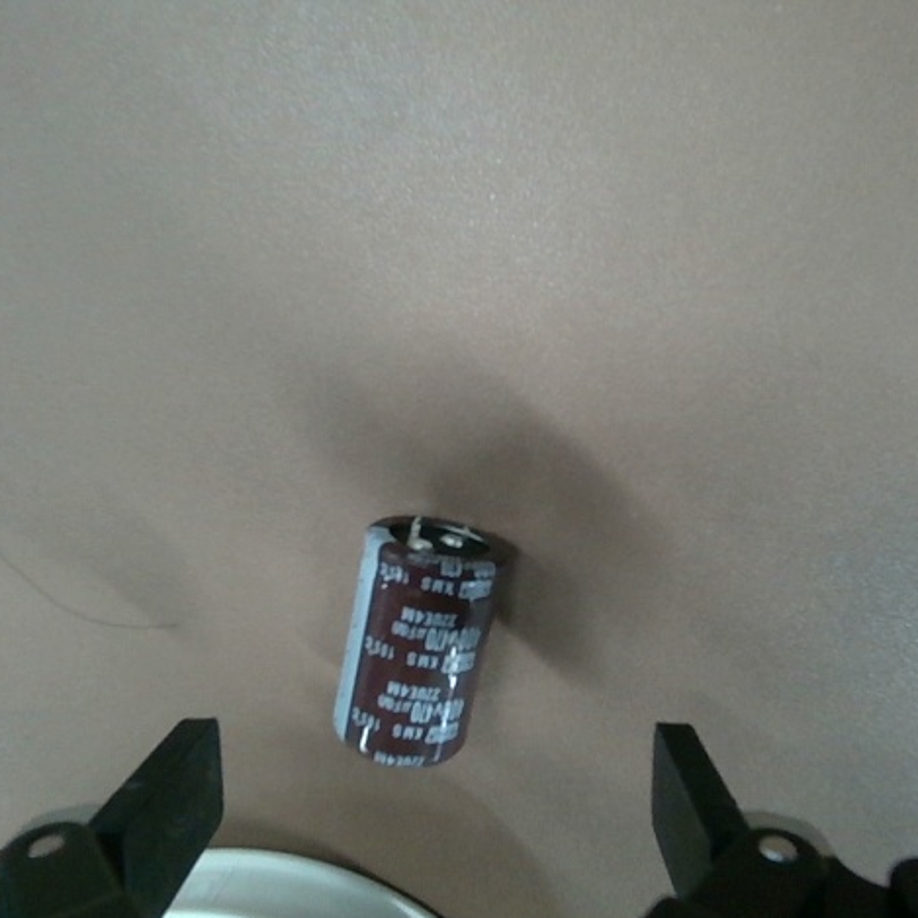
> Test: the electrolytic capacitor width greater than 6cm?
No.
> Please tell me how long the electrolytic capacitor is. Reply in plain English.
Around 5.2cm long.
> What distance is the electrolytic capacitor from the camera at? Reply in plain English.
Close to 14.8cm.
